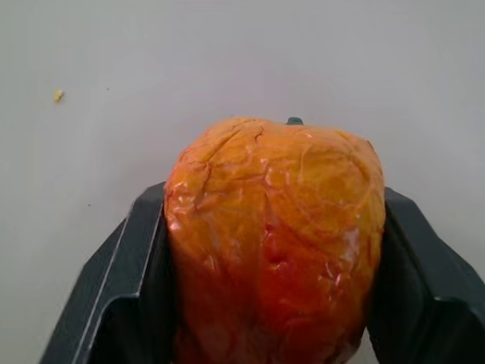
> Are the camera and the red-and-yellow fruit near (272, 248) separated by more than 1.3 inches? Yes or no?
yes
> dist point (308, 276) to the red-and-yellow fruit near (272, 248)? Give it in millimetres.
7 millimetres
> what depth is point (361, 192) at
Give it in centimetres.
6.8 centimetres
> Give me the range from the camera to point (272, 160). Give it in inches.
2.7 inches
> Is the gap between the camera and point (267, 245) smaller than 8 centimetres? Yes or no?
yes
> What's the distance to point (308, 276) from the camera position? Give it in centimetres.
6.2 centimetres
